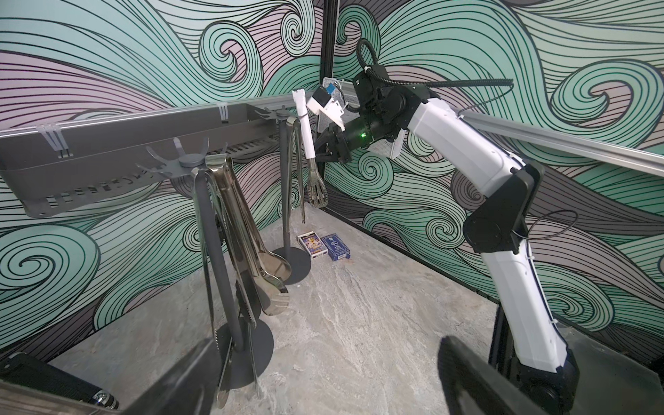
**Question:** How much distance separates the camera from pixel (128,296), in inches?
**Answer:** 21.6 in.

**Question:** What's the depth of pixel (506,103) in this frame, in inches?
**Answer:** 21.2 in.

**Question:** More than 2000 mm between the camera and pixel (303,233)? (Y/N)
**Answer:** N.

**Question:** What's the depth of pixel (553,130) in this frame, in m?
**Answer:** 0.509 m.

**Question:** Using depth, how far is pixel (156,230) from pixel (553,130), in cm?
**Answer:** 92.1 cm.

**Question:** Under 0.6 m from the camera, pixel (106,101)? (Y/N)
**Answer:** Y.

